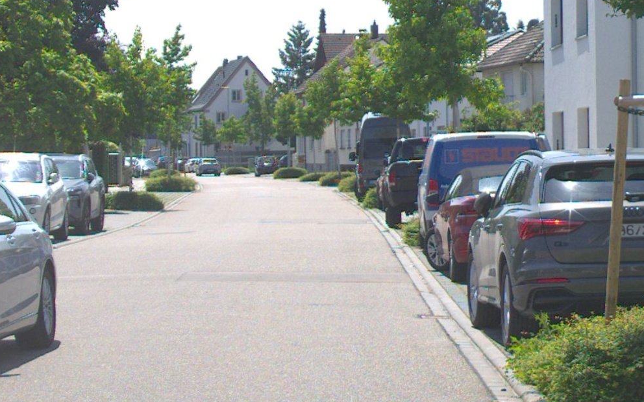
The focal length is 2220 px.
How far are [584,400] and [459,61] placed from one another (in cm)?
2573

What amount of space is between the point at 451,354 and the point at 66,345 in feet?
10.6

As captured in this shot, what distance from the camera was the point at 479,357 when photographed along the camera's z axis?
58.4 ft

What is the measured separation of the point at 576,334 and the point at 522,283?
122 inches

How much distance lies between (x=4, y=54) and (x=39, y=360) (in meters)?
47.1

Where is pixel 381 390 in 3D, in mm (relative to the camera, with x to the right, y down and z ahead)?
(404, 1271, 15069)

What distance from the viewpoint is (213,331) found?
67.1 ft

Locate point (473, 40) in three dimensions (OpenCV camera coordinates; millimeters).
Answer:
(2600, -2735, 38051)

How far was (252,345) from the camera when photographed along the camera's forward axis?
61.3 ft

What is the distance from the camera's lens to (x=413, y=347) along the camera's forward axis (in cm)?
1869

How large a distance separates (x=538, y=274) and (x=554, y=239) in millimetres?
307

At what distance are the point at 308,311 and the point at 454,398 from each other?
884cm

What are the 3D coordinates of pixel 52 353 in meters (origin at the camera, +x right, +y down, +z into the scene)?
(-2.20, 1.24, 18.28)

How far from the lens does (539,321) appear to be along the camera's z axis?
56.6 feet

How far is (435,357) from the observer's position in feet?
58.0

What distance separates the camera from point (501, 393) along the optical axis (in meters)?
14.8

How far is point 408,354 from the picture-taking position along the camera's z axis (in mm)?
18005

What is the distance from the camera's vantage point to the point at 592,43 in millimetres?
47477
